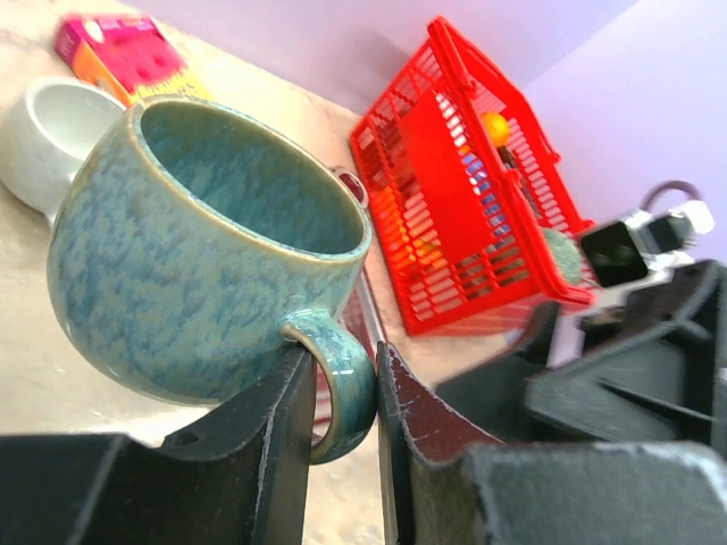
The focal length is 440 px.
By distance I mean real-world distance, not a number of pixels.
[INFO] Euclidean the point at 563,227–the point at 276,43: 57cm
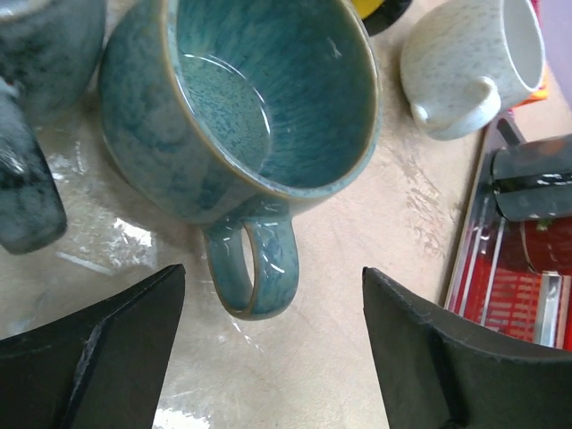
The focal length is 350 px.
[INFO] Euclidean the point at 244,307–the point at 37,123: 9cm
